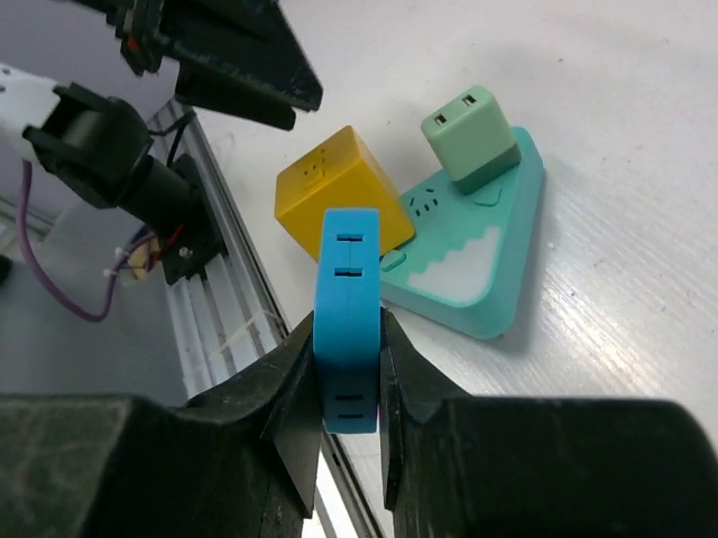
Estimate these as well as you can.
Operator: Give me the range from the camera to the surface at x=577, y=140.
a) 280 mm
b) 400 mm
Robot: a
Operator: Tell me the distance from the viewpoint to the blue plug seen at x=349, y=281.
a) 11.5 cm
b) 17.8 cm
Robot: a
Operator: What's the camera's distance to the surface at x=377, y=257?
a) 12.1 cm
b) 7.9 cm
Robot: a
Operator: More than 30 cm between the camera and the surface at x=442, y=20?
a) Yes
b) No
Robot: a
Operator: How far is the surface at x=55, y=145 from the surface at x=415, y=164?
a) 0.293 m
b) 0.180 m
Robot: a
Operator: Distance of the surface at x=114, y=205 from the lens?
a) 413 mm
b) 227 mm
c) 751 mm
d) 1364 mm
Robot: a
